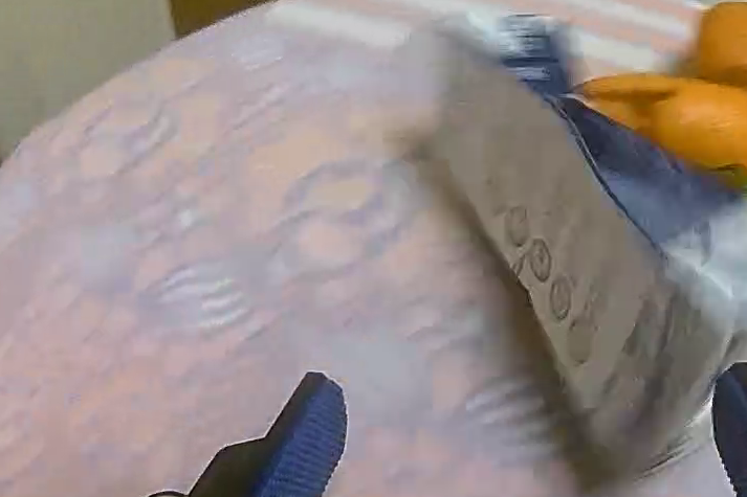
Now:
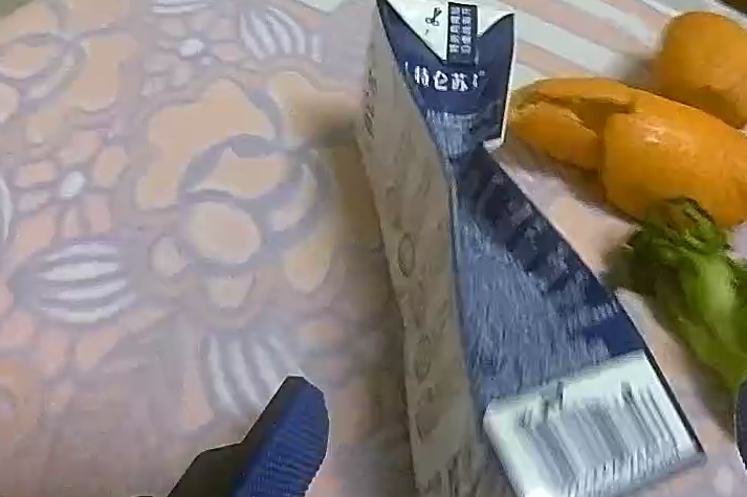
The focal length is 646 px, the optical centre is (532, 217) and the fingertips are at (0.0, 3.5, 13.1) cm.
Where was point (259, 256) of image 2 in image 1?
[361, 259]
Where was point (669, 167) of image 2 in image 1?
[713, 143]
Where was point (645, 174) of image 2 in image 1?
[693, 151]
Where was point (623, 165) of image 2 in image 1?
[673, 145]
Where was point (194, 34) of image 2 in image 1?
[276, 82]
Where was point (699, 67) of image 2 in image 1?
[729, 50]
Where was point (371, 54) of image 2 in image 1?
[438, 75]
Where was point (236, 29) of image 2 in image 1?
[314, 73]
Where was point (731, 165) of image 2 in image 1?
out of view
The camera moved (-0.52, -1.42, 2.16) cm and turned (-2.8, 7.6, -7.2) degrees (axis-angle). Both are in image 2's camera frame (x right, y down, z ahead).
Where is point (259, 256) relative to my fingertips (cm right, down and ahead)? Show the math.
In image 1: (361, 259)
Lens distortion: significant, but it mostly cancels in the depth
Without the rotation = (361, 259) rotated by (2.8, -7.6, 7.2) degrees = (264, 200)
Disparity in y = 200 − 256 = -56 px
Pixels from centre = 200 − 217 = -17 px
Depth = (focal length × move down − pixels from centre × move ahead) / disparity = (646 × (-1.42) − (-17) × 2.16) / (-56) = (-917.32 − (-36.72)) / (-56) = -880.6 / (-56) = 15.7 cm
Right of the camera ≈ -7.1 cm
Down from the camera ≈ 1.0 cm
Offset = (right, down, depth) − fingertips = (-7.1, 1.0, 15.7) − (0.0, 3.5, 13.1) = (-7.1, -2.5, 2.6) cm
Would closing now pinch that exact spot? no
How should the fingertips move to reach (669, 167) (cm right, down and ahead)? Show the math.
In image 1: (713, 143)
Lens distortion: small
Without the rotation = (713, 143) rotated by (2.8, -7.6, 7.2) degrees = (634, 131)
Disparity in y = 131 − 167 = -36 px
Pixels from centre = 131 − 217 = -86 px
Depth = (focal length × move down − pixels from centre × move ahead) / disparity = (646 × (-1.42) − (-86) × 2.16) / (-36) = (-917.32 − (-185.76)) / (-36) = -731.56 / (-36) = 20.3 cm
Right of the camera = (x − centre x) × depth / focal length = (669 − 532) × 20.3 / 646 = 4.3 cm
Down from the camera = (y − centre y) × depth / focal length = (167 − 217) × 20.3 / 646 = -1.6 cm
Offset = (right, down, depth) − fingertips = (4.3, -1.6, 20.3) − (0.0, 3.5, 13.1) = (4.3, -5.1, 7.2) cm
Would closing now pinch that exact spot? no
